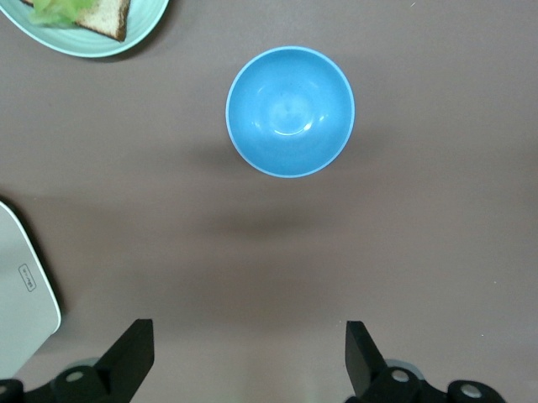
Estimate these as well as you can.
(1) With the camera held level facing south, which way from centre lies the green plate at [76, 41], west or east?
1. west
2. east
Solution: 2. east
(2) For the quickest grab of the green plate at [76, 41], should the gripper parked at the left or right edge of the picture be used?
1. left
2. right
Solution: 1. left
